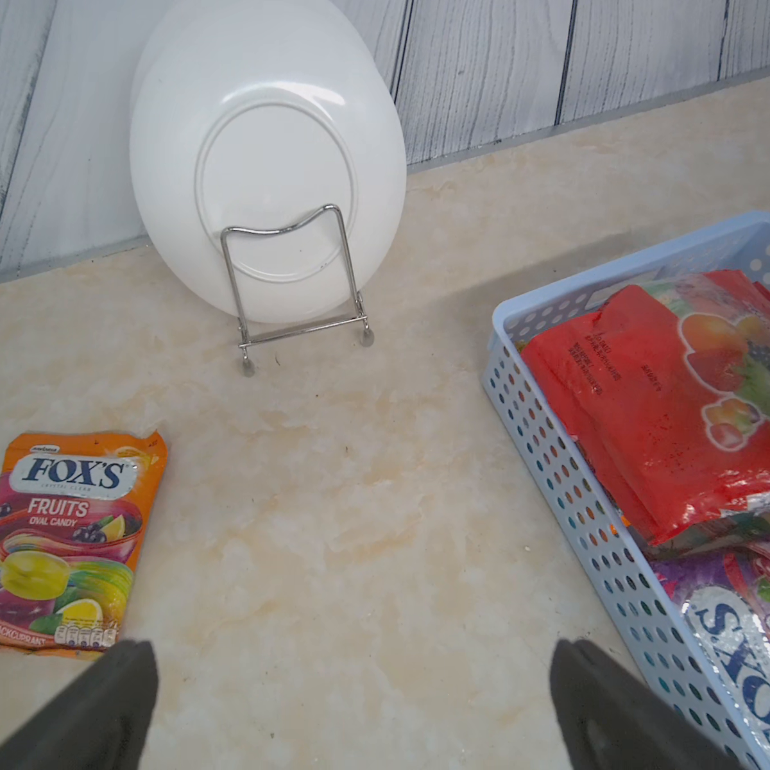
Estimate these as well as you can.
Question: Choose whichever is farther from the gripper's fingertips, the red bag at pixel <703, 412> or the orange candy bag at pixel <57, 552>.
A: the orange candy bag
B: the red bag
Answer: A: the orange candy bag

Question: If the gripper picked up the basket at pixel <754, 244>, would it bring it closer to the camera or farther from the camera to place it at the red bag at pixel <703, 412>?
A: closer
B: farther
Answer: A: closer

Question: Which way must the basket at pixel <754, 244> move to reach the orange candy bag at pixel <57, 552>, left or right?
A: right
B: left
Answer: B: left

Question: The red bag at pixel <703, 412> won't move. To reach it, does the basket at pixel <754, 244> go up or down in the image?
A: up
B: down
Answer: B: down

